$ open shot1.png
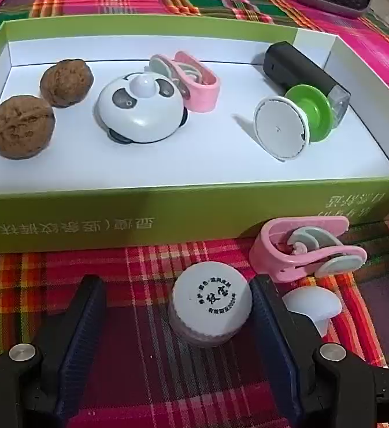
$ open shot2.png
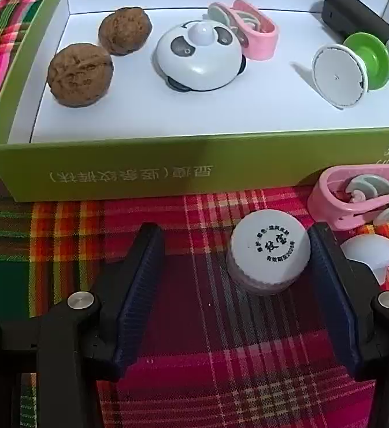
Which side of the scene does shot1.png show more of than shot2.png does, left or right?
right
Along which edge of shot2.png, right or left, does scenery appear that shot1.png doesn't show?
left
